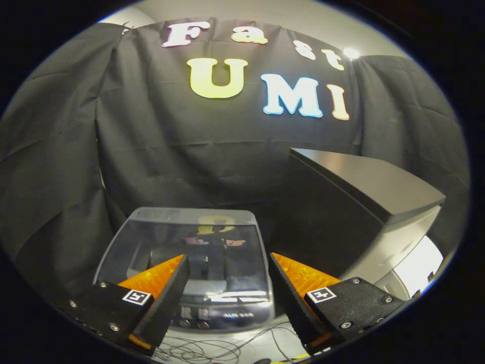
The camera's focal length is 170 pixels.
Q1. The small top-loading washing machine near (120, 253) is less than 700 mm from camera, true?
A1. Yes

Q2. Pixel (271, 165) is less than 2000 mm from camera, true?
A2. Yes

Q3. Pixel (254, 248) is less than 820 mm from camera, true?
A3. Yes

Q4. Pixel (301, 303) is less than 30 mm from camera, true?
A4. No

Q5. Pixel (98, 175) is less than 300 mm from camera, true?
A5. No

